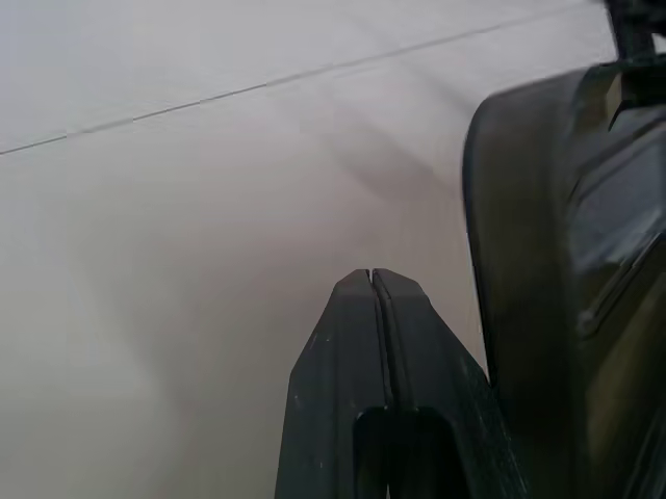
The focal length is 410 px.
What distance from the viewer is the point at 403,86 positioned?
21.2 centimetres

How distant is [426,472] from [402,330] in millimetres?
22

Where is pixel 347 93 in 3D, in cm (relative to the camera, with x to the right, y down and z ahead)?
(0.7, -7.5, 19.4)

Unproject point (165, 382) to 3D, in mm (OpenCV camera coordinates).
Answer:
(-40, 31, 96)

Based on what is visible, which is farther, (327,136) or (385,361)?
(327,136)

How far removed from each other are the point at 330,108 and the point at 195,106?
0.058 meters

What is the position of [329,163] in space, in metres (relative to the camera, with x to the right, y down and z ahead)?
(-0.002, -0.034, 0.159)

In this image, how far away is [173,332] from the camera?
0.101 metres

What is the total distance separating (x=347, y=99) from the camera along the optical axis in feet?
0.625

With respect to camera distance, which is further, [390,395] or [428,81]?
[428,81]

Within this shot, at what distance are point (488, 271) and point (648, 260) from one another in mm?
61

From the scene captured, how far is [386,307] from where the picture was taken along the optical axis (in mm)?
73

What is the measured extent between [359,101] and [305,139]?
0.143 ft

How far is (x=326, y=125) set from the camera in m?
0.175

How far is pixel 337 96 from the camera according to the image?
0.190 m

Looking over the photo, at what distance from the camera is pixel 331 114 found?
180mm

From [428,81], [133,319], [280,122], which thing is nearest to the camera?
[133,319]

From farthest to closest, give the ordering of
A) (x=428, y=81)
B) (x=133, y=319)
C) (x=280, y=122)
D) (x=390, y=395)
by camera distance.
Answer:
(x=428, y=81)
(x=280, y=122)
(x=133, y=319)
(x=390, y=395)

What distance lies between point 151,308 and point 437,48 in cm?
23.2

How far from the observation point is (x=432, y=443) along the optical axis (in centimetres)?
6.0

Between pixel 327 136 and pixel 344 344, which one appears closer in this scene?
pixel 344 344

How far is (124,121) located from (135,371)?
8.9 cm

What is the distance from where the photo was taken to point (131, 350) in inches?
3.91
